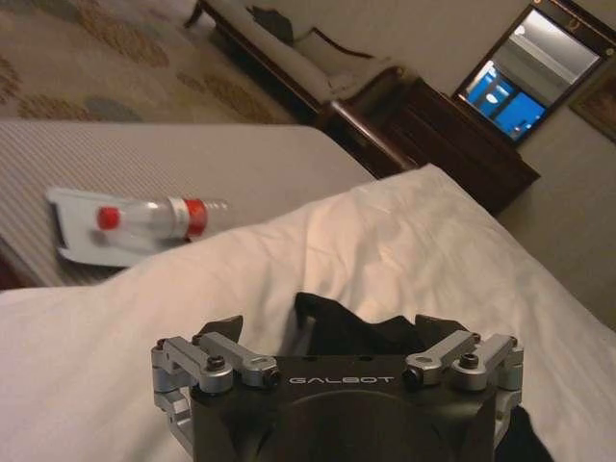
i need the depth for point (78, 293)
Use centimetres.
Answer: 25.4
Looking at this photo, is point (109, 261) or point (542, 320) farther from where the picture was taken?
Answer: point (542, 320)
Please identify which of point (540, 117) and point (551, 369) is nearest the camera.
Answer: point (551, 369)
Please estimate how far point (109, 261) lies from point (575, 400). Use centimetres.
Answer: 75.7
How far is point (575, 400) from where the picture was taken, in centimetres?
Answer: 63.6
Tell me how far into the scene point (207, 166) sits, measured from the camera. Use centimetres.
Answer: 84.3
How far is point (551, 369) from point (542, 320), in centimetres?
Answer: 23.9
